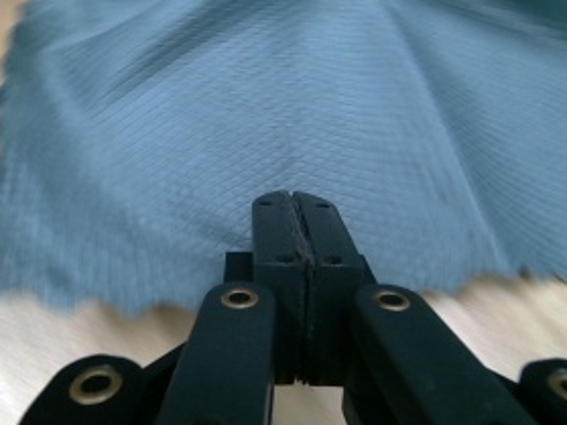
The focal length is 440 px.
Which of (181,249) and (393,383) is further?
(181,249)

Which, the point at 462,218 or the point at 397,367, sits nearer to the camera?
the point at 397,367

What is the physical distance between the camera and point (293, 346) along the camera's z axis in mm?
81

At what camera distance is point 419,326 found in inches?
2.57

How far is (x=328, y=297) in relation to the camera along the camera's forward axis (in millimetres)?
80

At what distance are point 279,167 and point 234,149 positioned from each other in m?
0.014

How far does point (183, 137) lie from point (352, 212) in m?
0.049

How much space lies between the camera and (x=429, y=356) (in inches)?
2.31

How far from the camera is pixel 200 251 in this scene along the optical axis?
0.100 m

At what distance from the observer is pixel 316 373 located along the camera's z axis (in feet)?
0.264

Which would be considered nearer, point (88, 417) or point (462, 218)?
point (88, 417)

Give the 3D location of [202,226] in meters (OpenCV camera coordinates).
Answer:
(-0.019, 0.003, 0.103)

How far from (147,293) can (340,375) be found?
0.146 feet

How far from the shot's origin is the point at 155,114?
12.2cm

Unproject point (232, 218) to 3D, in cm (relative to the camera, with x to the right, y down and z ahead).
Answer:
(-1.2, 0.1, 10.5)

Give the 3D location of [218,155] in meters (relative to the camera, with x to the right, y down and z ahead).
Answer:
(-0.017, -0.015, 0.116)

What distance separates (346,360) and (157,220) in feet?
0.170

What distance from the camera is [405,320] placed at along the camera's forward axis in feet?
0.220

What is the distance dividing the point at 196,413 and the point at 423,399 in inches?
1.01

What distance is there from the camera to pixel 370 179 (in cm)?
11.4

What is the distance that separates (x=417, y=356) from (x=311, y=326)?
0.083 ft
